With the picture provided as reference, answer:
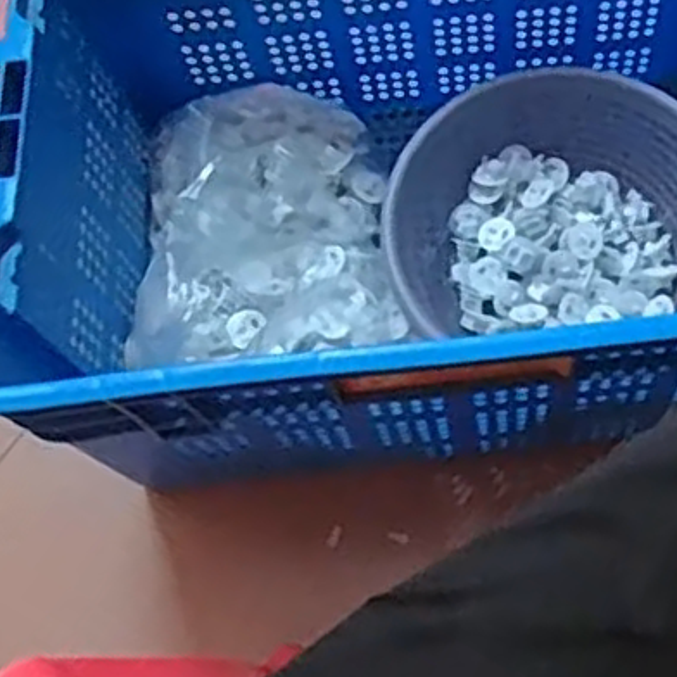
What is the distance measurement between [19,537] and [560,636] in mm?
696

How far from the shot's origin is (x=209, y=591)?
0.87 metres

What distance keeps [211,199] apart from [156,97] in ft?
0.43

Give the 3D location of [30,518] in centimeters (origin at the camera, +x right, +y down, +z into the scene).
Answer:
(-27.7, 16.1, 102.1)

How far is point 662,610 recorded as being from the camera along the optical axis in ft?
1.41

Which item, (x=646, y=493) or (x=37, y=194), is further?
(x=37, y=194)

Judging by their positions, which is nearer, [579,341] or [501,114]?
[579,341]

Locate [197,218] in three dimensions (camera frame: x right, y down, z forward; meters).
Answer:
(-0.113, -0.099, 0.863)

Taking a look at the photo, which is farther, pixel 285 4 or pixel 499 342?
pixel 285 4

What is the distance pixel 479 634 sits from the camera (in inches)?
17.72

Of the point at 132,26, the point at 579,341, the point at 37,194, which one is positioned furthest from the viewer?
the point at 132,26

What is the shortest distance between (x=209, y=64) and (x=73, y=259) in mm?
264

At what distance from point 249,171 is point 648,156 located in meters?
0.35

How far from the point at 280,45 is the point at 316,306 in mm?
251

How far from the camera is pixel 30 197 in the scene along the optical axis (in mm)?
698

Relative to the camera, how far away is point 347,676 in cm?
45.2

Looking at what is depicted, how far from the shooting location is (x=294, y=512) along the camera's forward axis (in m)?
0.88

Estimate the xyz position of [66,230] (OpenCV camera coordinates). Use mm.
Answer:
(-188, -77, 755)

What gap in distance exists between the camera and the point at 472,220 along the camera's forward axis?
918 millimetres

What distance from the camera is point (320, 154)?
3.008ft

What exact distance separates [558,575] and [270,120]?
1.860ft

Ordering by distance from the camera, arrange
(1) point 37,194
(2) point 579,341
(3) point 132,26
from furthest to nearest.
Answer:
(3) point 132,26 > (1) point 37,194 > (2) point 579,341

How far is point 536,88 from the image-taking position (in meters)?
0.90
